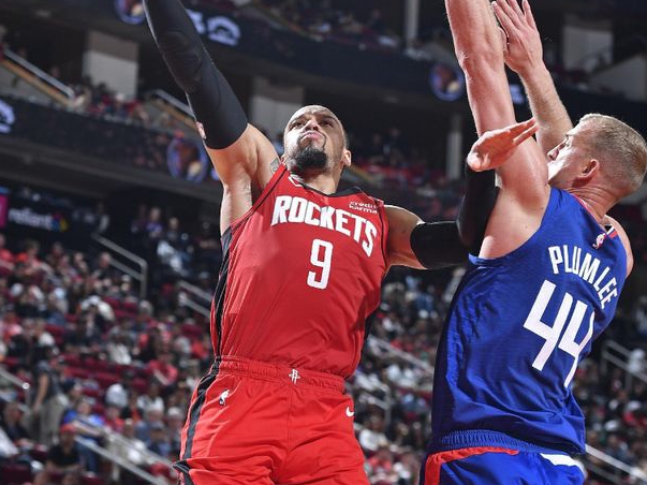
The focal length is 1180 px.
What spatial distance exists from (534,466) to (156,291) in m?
17.1

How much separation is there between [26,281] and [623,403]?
1076cm

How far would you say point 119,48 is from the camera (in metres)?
26.3

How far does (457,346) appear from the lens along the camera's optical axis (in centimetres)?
353

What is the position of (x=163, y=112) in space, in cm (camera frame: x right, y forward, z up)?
(-341, 2497, 278)

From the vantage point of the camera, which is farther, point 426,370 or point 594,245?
point 426,370

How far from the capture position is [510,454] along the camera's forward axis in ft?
11.0

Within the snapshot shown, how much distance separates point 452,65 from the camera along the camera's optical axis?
93.0 ft

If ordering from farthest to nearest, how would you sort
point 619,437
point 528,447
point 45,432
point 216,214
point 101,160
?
point 216,214 > point 101,160 > point 619,437 > point 45,432 > point 528,447

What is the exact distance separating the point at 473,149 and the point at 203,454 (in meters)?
1.30

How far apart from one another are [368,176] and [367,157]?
6.52ft

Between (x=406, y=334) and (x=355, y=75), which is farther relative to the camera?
(x=355, y=75)

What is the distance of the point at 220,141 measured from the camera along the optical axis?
4.13m

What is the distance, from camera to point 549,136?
419 cm

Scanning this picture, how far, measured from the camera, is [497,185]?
358 cm

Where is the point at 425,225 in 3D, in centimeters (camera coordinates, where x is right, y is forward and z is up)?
(37, 423, 6)

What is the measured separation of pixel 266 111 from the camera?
28.4 m

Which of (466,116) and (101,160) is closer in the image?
(101,160)

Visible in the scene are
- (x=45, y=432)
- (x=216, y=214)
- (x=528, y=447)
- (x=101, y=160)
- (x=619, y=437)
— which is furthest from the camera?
(x=216, y=214)

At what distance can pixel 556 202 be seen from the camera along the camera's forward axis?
3.54 metres

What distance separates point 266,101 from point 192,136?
4.73m

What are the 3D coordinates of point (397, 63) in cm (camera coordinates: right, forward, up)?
(176, 2800, 425)

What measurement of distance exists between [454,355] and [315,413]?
0.59m
